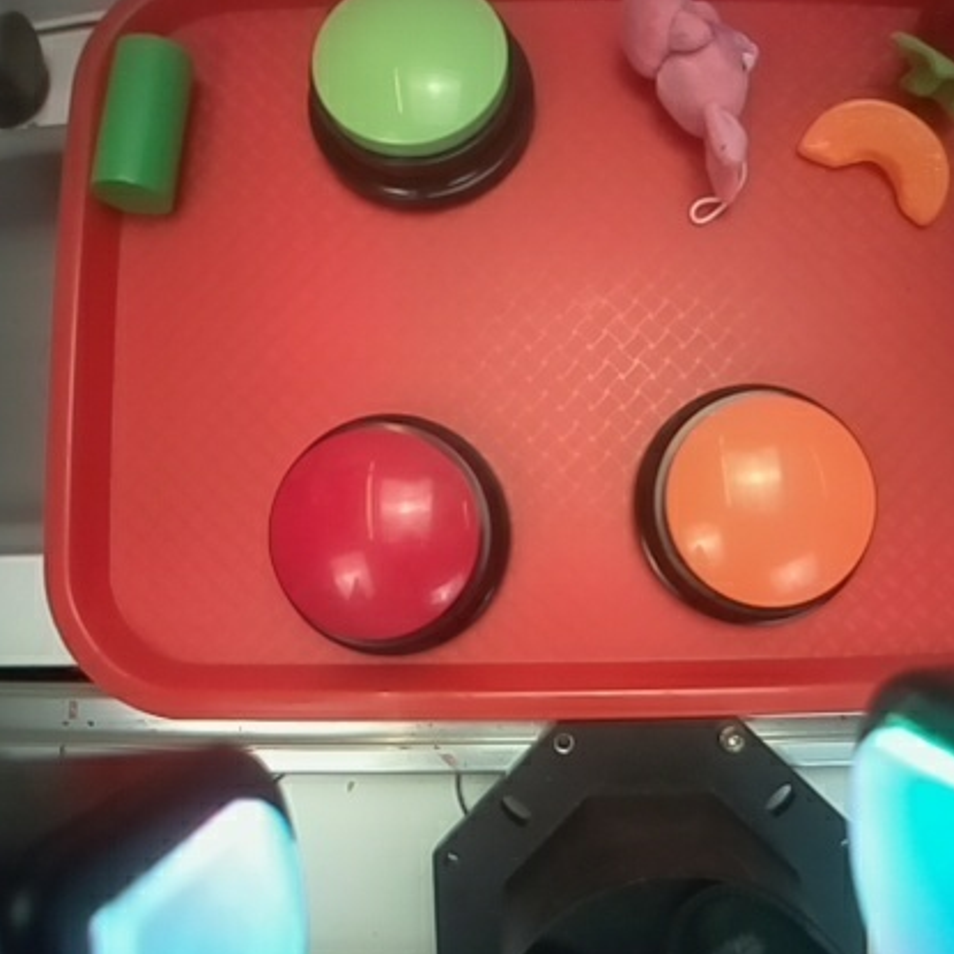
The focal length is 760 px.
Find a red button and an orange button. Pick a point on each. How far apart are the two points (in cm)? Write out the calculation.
Red button: at (380, 525), depth ≈ 24.3 cm
Orange button: at (764, 499), depth ≈ 24.7 cm
Difference across the image ≈ 12.4 cm
Depth difference = 24.7 - 24.3 = 0.4 cm
Straight-line distance = √(difference across the image² + depth difference²) = √(12.4² + 0.4²) = 12.4 cm
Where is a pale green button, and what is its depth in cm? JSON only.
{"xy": [414, 63], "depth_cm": 25.7}
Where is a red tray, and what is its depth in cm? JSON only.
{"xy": [578, 304], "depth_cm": 28.6}
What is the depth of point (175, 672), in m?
0.270
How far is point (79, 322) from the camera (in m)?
0.267
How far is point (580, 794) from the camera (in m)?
0.260
